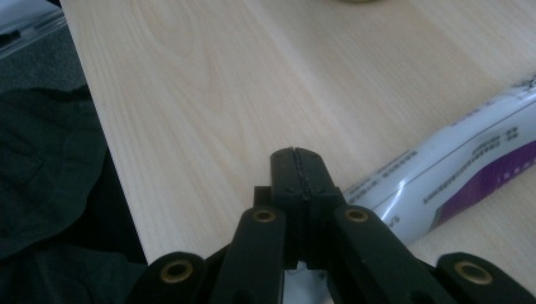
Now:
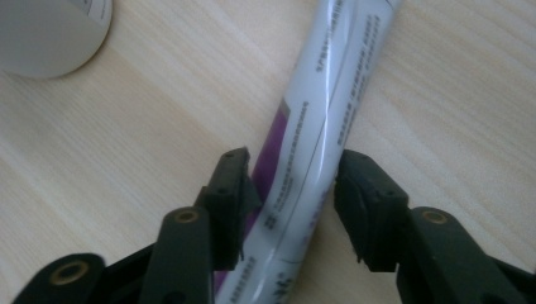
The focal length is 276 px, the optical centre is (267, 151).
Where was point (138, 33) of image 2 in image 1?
out of view
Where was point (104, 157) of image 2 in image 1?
[375, 71]
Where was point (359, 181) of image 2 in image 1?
on the gripper
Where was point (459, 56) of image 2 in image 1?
out of view
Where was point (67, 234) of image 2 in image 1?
[319, 123]
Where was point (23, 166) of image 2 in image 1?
[293, 57]
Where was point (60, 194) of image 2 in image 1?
[322, 88]
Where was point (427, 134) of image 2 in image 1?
out of view
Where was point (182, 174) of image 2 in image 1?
[454, 104]
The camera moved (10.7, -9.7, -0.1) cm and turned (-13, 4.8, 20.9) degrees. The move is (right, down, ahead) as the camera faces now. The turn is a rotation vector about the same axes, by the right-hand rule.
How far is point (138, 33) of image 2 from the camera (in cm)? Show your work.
In image 1: out of view, so can't triangulate
Estimated depth ≈ 14.3 cm
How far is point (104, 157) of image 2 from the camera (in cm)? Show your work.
In image 1: (375, 71)
Lens distortion: small
Corrected for the turn = (375, 71) rotated by (13, -4.8, -20.9) degrees = (310, -32)
Disparity in x = 310 - 104 = 206 px
Pixels from centre = 310 - 267 = 43 px
Depth = (focal length · move right - pixels from centre · move ahead) / disparity = (276 · 10.7 - 43 · (-0.1)) / 206 = (2953.2 - (-4.3)) / 206 = 2957.5 / 206 = 14.4 cm
